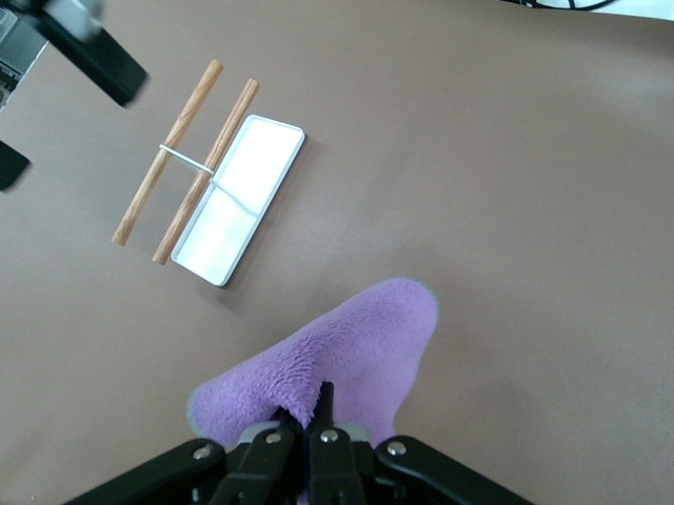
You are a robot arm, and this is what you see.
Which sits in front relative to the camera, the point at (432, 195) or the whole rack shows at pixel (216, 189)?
The point at (432, 195)
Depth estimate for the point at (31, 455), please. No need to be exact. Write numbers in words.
Fifty-six centimetres
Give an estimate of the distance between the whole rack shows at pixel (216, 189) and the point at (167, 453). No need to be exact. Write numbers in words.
Forty-nine centimetres
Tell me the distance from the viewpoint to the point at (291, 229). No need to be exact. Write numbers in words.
Fifty-one centimetres
